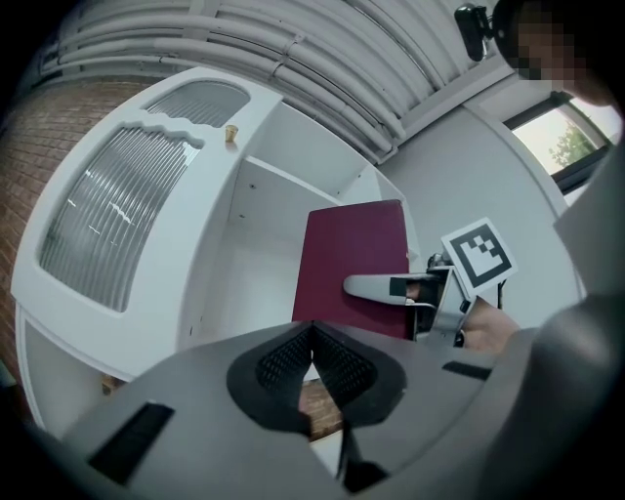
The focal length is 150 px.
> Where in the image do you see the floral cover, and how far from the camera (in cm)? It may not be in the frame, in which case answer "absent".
absent
> I'd like the distance from the camera to the spot at pixel (183, 297). Report lengths in cm.
roughly 11.1 cm
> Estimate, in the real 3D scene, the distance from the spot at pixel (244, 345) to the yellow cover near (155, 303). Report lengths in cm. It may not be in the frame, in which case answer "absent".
absent
> Give a pixel on the red cover, and its distance along the optical axis in cm. It may not be in the frame, in which case answer "absent".
(357, 243), 19.9 cm
